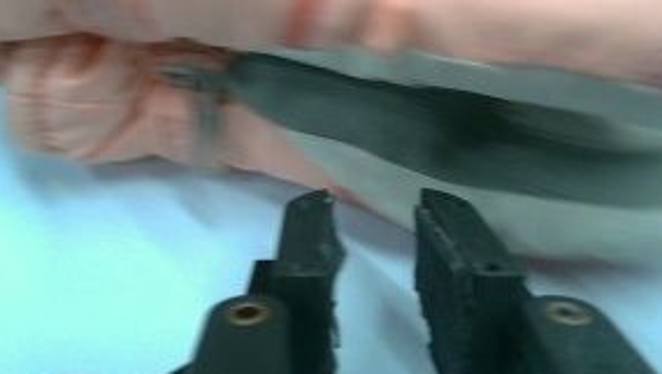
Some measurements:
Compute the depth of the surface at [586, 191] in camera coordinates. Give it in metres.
Approx. 0.095 m
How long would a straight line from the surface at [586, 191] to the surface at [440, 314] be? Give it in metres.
Approx. 0.039 m
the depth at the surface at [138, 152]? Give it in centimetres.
Approx. 15.6 cm
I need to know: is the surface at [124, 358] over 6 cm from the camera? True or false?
True
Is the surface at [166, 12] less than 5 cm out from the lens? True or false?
False
